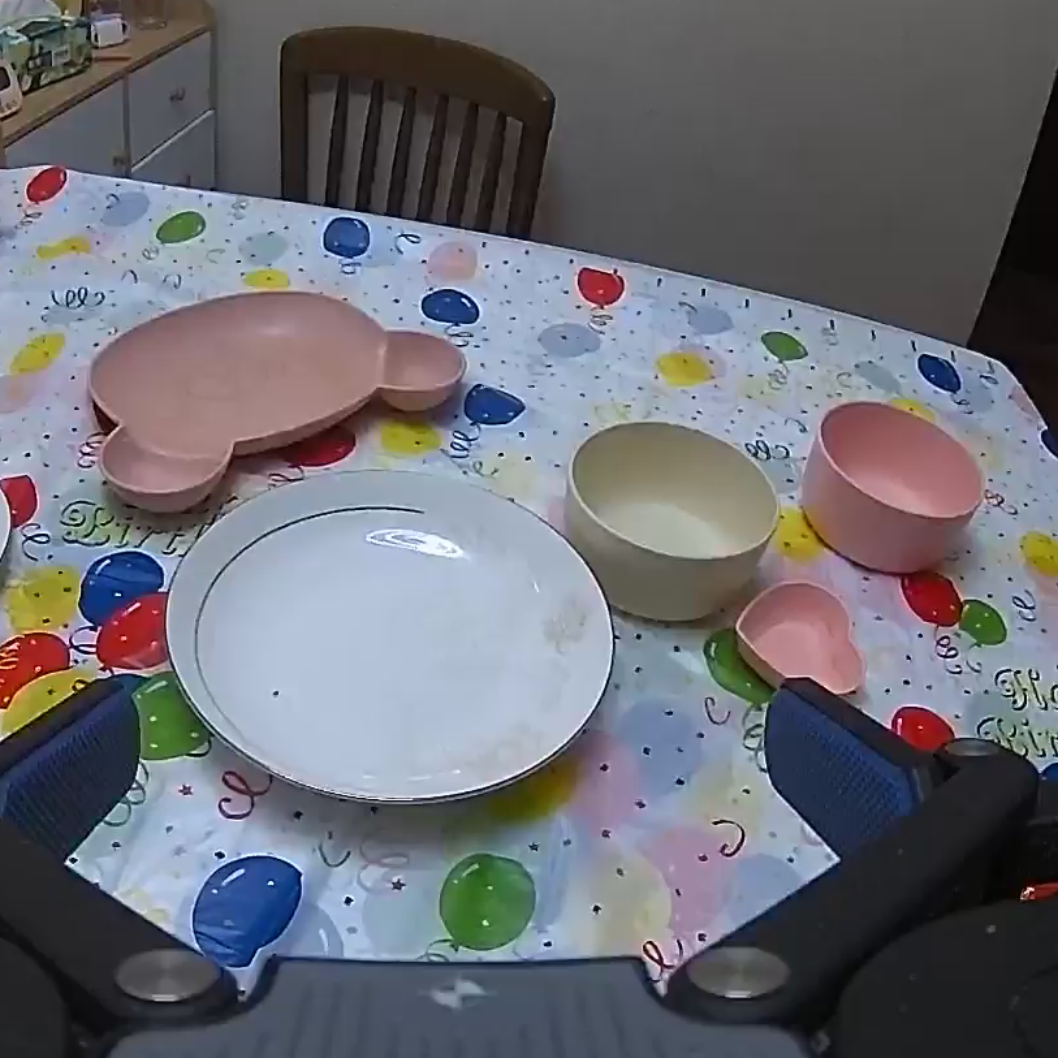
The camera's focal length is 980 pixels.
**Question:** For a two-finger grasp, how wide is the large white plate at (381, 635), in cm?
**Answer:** 19.7 centimetres.

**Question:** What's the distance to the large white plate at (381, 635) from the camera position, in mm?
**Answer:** 454 millimetres.

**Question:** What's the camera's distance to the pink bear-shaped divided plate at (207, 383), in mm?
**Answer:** 607 millimetres.

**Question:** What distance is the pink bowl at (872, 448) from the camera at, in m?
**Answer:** 0.573 metres.

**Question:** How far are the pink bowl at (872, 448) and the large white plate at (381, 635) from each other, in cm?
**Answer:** 33.1 centimetres.

